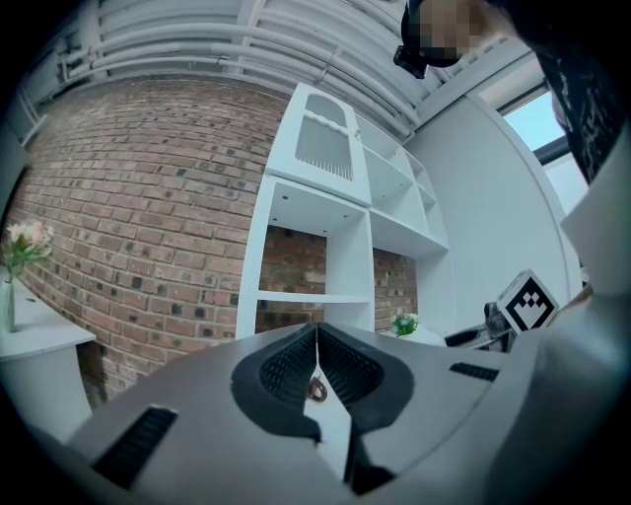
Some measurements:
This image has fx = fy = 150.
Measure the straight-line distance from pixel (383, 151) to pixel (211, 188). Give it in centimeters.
96.0 centimetres.
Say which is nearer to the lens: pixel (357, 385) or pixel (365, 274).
Pixel (357, 385).
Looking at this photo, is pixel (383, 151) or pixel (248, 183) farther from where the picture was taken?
Pixel (383, 151).
